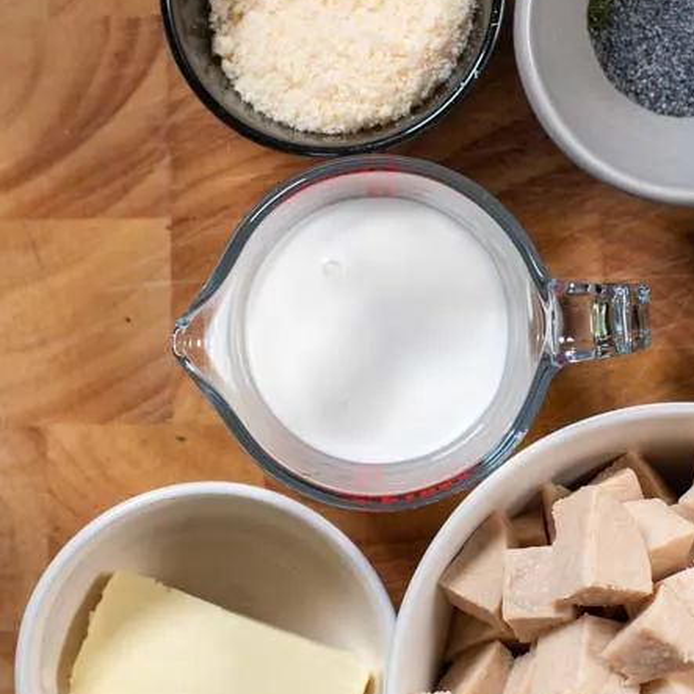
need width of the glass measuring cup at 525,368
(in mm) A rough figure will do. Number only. 96
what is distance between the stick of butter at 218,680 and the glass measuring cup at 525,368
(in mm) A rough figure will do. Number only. 120
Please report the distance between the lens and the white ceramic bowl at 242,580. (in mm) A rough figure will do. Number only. 657
